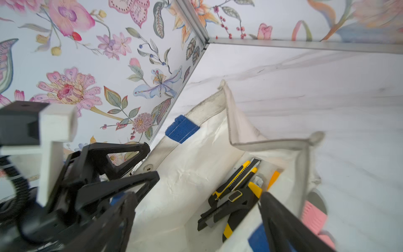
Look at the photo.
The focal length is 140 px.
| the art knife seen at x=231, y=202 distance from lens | 0.282 meters |
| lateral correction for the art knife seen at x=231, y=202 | right |
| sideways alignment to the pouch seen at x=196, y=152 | left: 0.002 meters |
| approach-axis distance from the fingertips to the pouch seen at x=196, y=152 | 0.140 meters |
